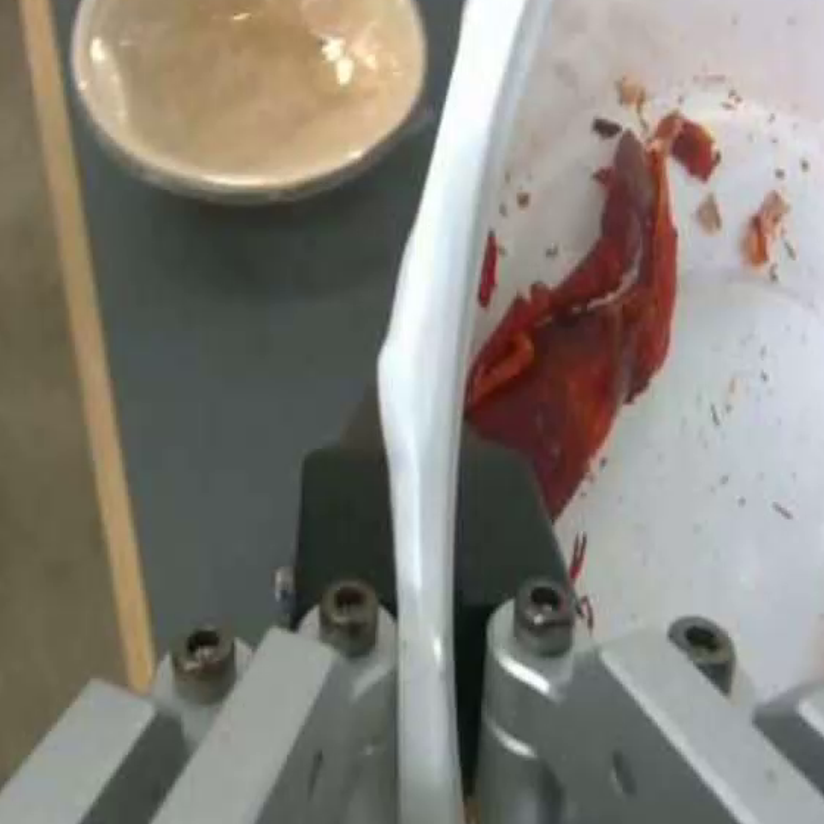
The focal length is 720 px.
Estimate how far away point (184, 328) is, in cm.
45.5
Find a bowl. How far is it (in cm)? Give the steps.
Location: (249, 49)
Edge pixels: (71, 55), (425, 55)
Apparent span = 425 − 71 = 354 px
Actual span ≈ 21.7 cm
Distance = focal length × actual span / apparent span = 720 × 21.7 / 354 = 44.1 cm
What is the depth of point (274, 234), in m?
0.484
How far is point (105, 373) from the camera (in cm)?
43.7
